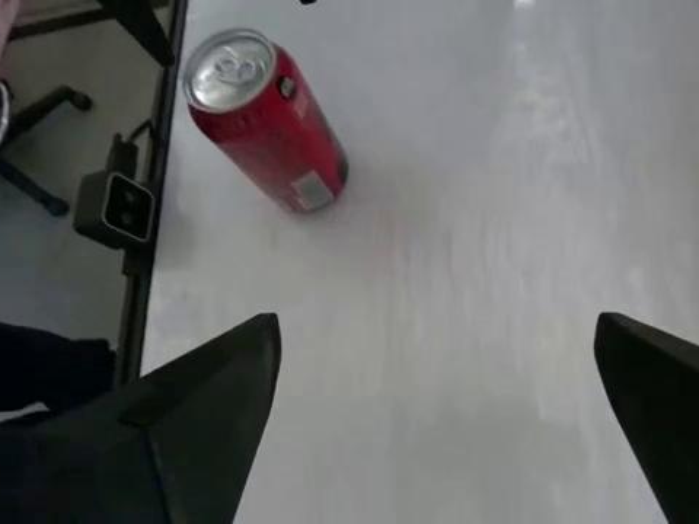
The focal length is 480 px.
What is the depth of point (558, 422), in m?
0.280
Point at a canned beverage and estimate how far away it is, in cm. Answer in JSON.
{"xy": [255, 111], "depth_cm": 24.7}
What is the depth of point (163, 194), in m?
0.395
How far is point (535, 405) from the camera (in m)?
0.285
